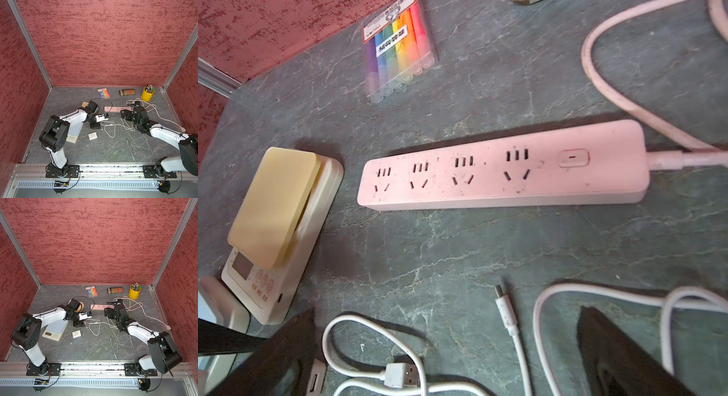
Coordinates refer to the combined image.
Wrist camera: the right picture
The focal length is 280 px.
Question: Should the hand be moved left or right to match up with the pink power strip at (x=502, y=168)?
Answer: For the pink power strip at (x=502, y=168), it's right.

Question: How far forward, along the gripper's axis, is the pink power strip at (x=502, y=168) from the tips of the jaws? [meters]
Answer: 0.12 meters along the approach axis.

